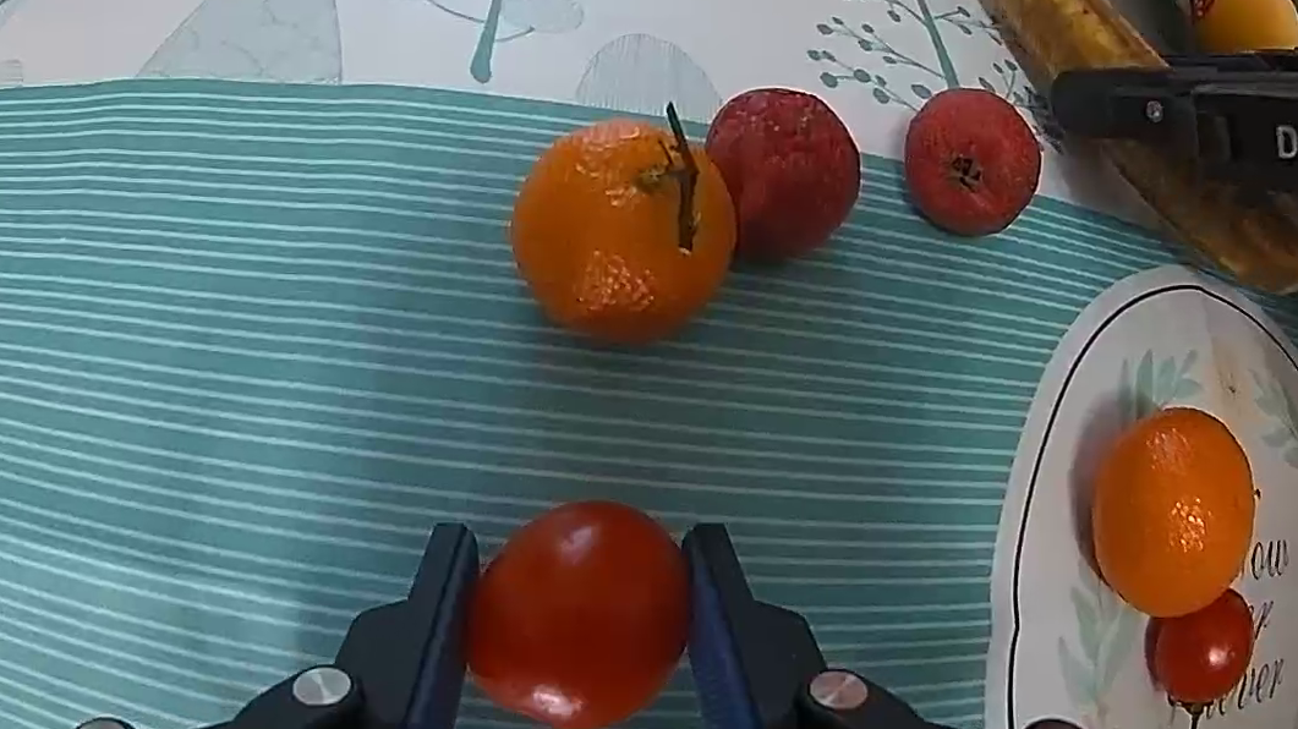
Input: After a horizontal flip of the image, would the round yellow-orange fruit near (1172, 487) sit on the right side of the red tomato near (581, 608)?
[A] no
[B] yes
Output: [A] no
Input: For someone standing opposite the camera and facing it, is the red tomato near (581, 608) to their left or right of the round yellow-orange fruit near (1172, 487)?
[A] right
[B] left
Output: [A] right
